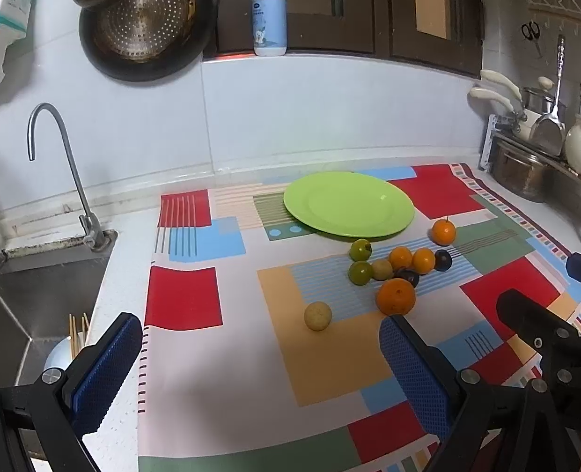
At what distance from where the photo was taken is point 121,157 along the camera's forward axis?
1.425 feet

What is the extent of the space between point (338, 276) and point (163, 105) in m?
0.385

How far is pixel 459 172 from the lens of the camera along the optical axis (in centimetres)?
62.0

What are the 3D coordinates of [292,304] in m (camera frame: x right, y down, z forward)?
(0.003, 0.074, 0.307)

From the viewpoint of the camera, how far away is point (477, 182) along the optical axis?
0.596 meters

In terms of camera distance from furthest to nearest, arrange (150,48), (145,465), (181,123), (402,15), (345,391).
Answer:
(402,15), (181,123), (150,48), (345,391), (145,465)

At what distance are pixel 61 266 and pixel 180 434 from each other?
14.64 inches

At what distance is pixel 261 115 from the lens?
0.476 m

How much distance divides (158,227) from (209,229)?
7.9cm

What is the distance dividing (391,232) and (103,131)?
0.498m

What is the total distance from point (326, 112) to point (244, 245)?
0.989ft

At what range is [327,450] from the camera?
177 millimetres

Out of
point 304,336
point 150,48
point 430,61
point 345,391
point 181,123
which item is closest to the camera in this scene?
point 345,391

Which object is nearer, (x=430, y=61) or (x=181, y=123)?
(x=181, y=123)

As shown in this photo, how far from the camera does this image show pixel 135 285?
1.055 ft

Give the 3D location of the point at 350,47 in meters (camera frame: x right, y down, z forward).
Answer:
(0.138, -0.395, 0.503)

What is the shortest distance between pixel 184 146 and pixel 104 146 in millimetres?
150

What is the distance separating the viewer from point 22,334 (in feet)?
1.302

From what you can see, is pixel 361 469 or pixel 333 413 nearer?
pixel 361 469

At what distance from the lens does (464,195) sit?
535mm

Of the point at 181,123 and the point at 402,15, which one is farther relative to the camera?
the point at 402,15

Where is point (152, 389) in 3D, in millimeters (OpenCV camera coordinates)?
(-119, 138, 208)

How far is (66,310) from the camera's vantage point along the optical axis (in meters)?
0.408
